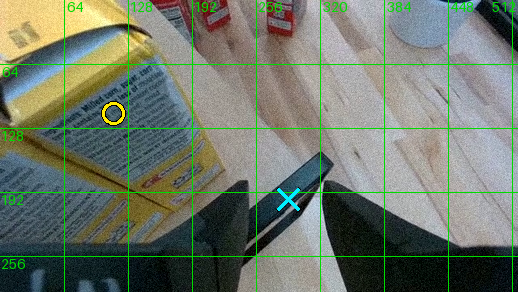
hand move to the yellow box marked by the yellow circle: Left 51 millimeters, then up 39 millimeters, then back 25 millimeters.
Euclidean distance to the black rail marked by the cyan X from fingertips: 28 millimeters.
